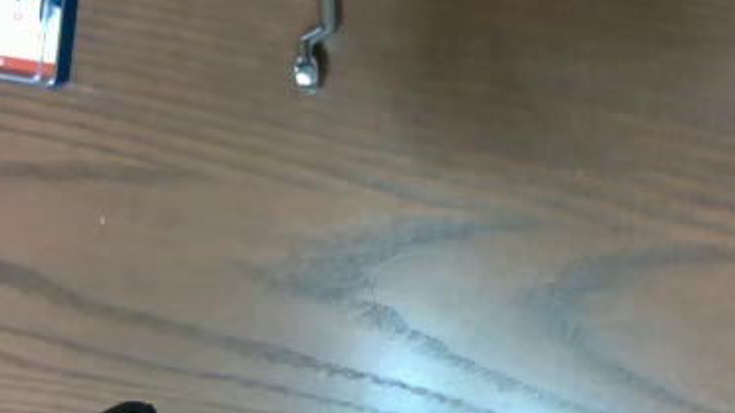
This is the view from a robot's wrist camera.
the spot at x=489, y=72 distance from lens: 26 cm
the spot at x=291, y=48 camera depth: 28 cm
the spot at x=465, y=86 z distance from camera: 27 cm
